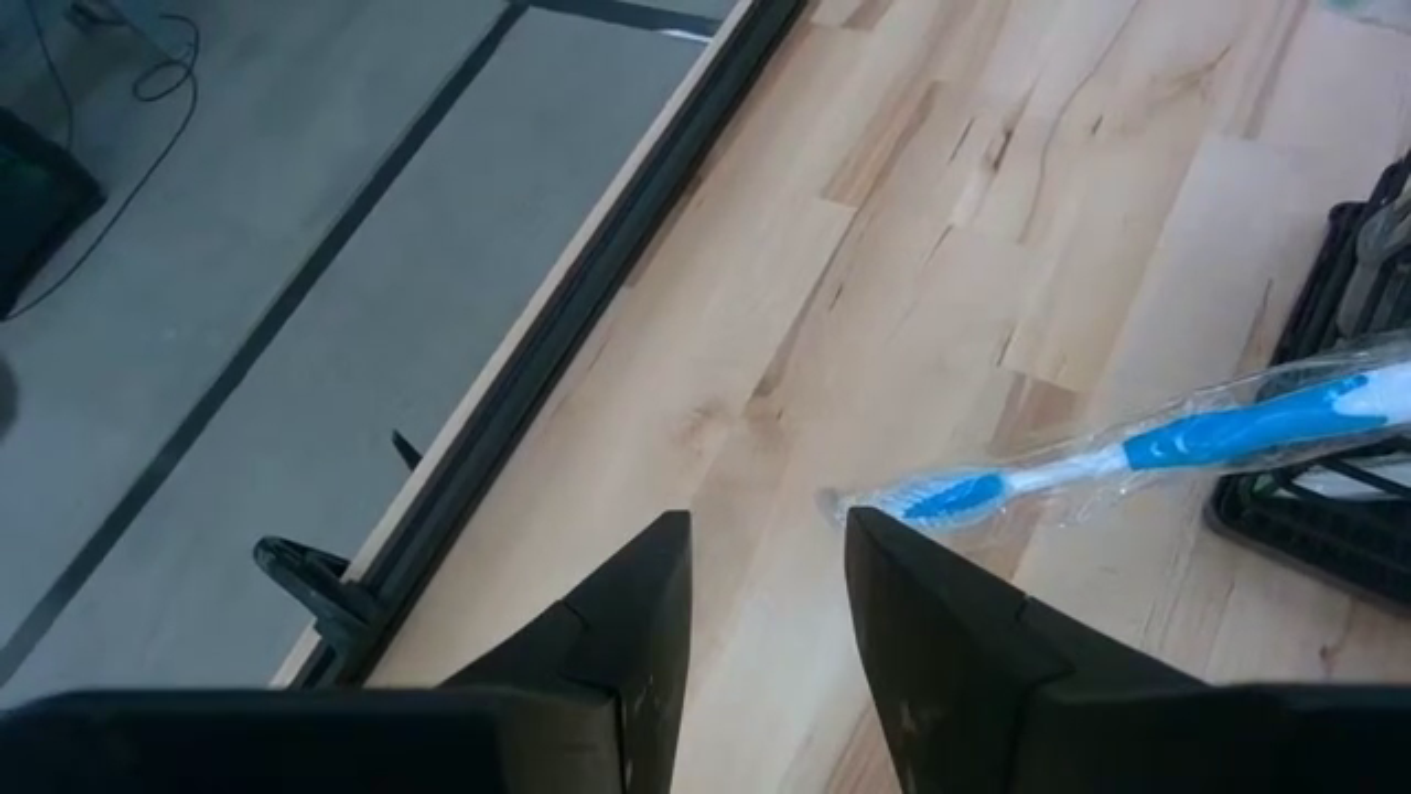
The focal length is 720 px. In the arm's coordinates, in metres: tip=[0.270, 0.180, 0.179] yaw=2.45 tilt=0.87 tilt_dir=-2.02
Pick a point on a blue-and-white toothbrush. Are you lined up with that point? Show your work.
Blue-and-white toothbrush: pixel (1359, 404)
Spot straight below the gripper: (880, 679)
Offset right in the picture: about 0.124 m
Offset up in the picture: about 0.042 m
Picture right, in the arm's axes = (cos(yaw), sin(yaw)) = (cos(2.45), sin(2.45)) = (-0.770, 0.638)
Picture up, in the arm's axes = (-sin(yaw), cos(yaw)) = (-0.638, -0.770)
Move = offset right * picture right + offset up * picture up = 0.124 * (-0.770, 0.638) + 0.042 * (-0.638, -0.770) = (-0.122, 0.047) m
Target = tip + move = (0.270, 0.180) + (-0.122, 0.047) = (0.148, 0.227) m
Distance to move = sqrt((-0.122)^2 + 0.047^2) = 0.131 m
Lined up (within 0.02 m)? 0.131 >= 0.02, so no
